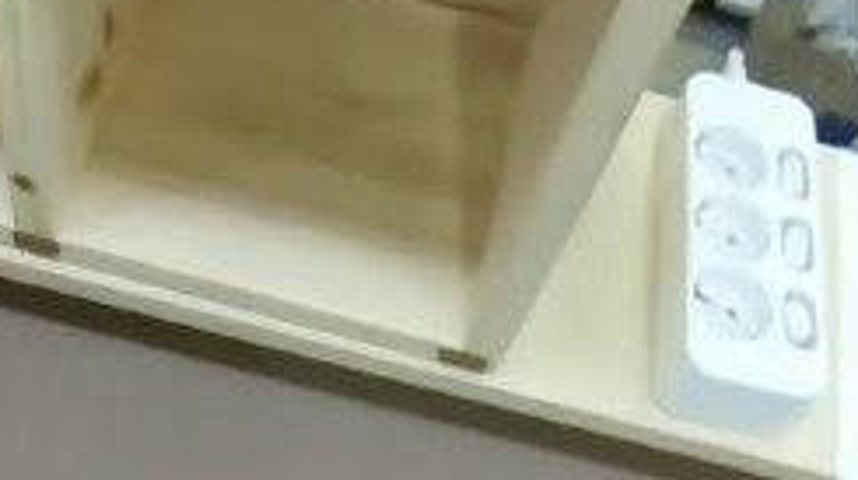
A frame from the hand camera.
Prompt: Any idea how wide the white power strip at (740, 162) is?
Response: About 7.8 centimetres.

